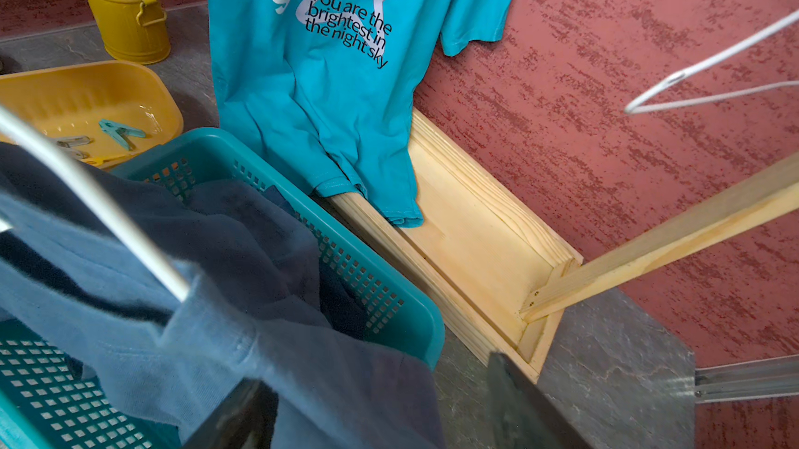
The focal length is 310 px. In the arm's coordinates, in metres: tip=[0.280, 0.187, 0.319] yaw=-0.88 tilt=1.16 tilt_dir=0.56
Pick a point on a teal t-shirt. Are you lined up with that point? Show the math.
Teal t-shirt: at (333, 2)
Spot straight below the gripper: (292, 439)
Offset right in the image: about -0.044 m, after correcting for the viewing angle (in raw pixels, the point is right of the landing spot)
Offset up in the image: about 0.438 m
Image right, in the arm's axes = (cos(yaw), sin(yaw)) = (cos(-0.88), sin(-0.88)) = (0.637, -0.771)
Image up, in the arm's axes = (-sin(yaw), cos(yaw)) = (0.771, 0.637)
Move = offset right * image right + offset up * image up = -0.044 * (0.637, -0.771) + 0.438 * (0.771, 0.637) = (0.310, 0.313) m
Target = tip + move = (0.280, 0.187) + (0.310, 0.313) = (0.590, 0.500) m
Distance to move = sqrt(0.310^2 + 0.313^2) = 0.441 m
Lined up (within 0.02 m)? 0.441 >= 0.02, so no
